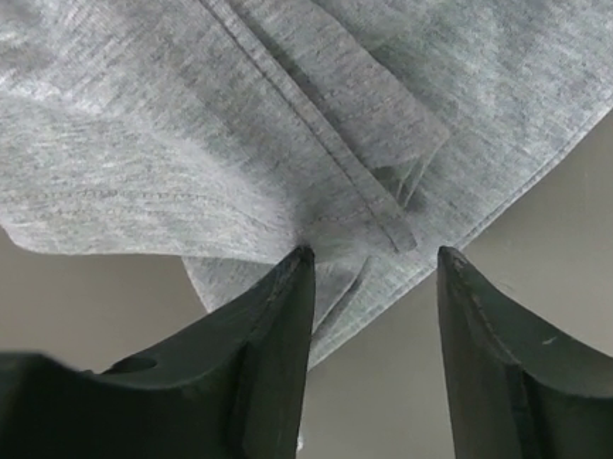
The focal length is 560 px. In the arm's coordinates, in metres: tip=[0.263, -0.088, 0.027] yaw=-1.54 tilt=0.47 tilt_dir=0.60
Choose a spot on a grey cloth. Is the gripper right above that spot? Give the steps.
Grey cloth: pixel (222, 58)
Spot straight below the gripper: (373, 261)
Offset right in the image ≈ -0.025 m
Offset up in the image ≈ 0.059 m
Image right, in the arm's axes = (cos(yaw), sin(yaw)) = (cos(-1.54), sin(-1.54)) = (0.031, -1.000)
Image up, in the arm's axes = (-sin(yaw), cos(yaw)) = (1.000, 0.031)
Move = offset right × image right + offset up × image up = -0.025 × (0.031, -1.000) + 0.059 × (1.000, 0.031) = (0.058, 0.027) m
New position = tip + move = (0.263, -0.088) + (0.058, 0.027) = (0.321, -0.061) m
Distance to move = √(0.058² + 0.027²) = 0.064 m
Lined up (within 0.02 m)? 0.064 ≥ 0.02, so no
